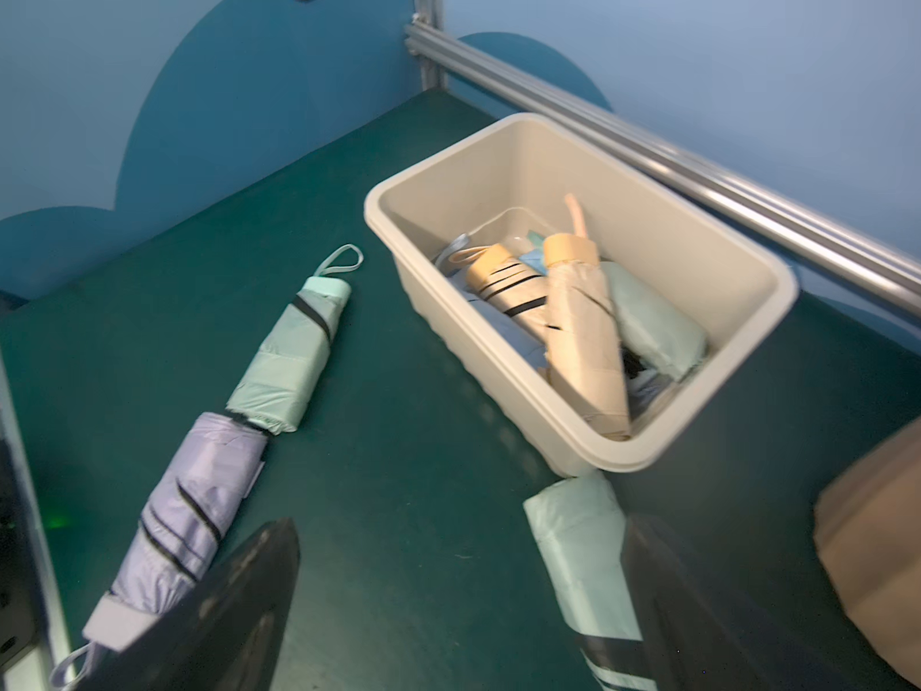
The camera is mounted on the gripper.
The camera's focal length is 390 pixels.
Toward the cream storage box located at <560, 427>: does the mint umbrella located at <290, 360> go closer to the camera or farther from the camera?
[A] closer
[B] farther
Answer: A
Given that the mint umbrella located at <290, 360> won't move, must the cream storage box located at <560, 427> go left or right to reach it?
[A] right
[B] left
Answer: B
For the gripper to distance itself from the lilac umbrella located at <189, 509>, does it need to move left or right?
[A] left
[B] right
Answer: B
